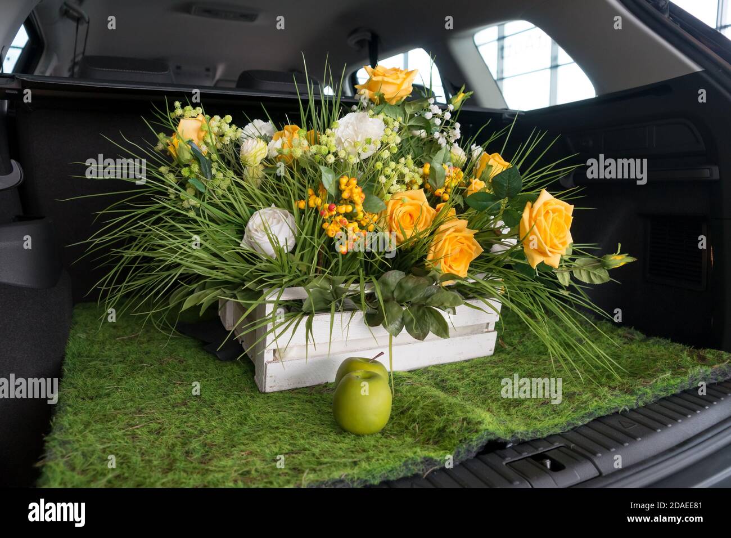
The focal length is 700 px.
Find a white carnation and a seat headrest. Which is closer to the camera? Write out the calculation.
White carnation: pixel (270, 231), depth ~ 85.3 cm
Seat headrest: pixel (125, 70), depth ~ 155.9 cm
Depths: 85.3 < 155.9
Closer to the camera: white carnation
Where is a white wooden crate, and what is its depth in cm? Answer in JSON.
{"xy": [350, 340], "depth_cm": 91.7}
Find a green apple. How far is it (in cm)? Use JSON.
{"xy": [362, 402], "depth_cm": 76.1}
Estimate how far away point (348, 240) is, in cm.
84.8
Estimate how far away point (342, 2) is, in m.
1.64
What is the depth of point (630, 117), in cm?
111.0
